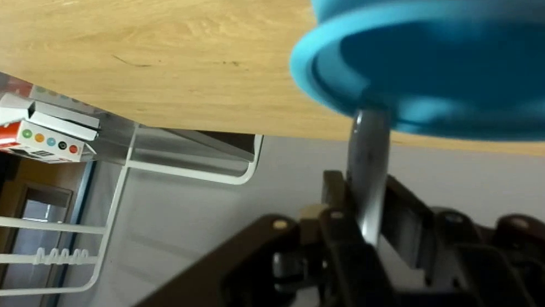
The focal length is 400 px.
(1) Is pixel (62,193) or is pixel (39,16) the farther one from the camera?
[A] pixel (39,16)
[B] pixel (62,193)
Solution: B
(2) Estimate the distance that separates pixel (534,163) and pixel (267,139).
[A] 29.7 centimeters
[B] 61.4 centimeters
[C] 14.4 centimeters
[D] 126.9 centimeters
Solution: B
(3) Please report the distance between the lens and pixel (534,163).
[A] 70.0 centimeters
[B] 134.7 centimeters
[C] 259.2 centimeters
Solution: A
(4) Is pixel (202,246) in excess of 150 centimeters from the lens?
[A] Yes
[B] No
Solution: B
